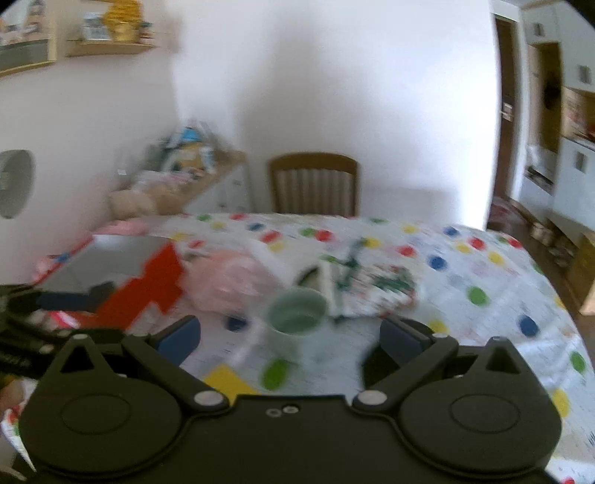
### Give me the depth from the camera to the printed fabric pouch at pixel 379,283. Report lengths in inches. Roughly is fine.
16 inches

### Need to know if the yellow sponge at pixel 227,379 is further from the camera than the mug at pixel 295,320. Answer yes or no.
no

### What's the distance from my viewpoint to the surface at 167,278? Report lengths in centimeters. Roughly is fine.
44 centimeters

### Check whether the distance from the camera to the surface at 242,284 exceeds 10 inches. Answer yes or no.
yes

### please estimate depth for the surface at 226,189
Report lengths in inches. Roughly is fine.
44 inches

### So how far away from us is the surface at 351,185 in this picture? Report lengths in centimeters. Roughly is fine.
117 centimeters

